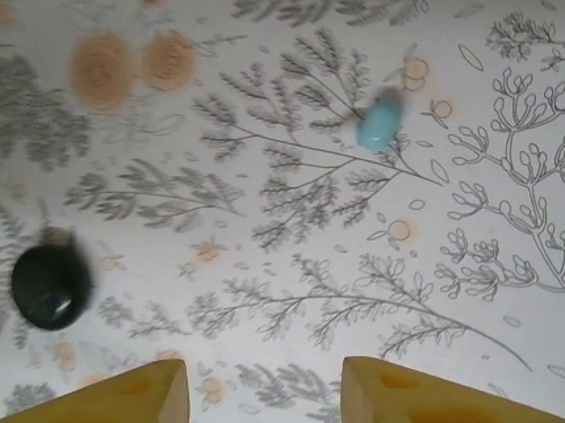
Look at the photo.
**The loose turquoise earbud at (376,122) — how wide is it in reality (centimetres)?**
Roughly 1.4 cm

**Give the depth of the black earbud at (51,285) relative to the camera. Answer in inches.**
Roughly 10.9 in

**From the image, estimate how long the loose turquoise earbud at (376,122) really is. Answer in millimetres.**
Roughly 22 mm

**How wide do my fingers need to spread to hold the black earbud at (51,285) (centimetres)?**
Roughly 4.5 cm

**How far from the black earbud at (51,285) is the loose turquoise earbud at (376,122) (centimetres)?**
Roughly 19.1 cm

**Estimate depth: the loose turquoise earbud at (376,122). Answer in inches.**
Roughly 8.3 in

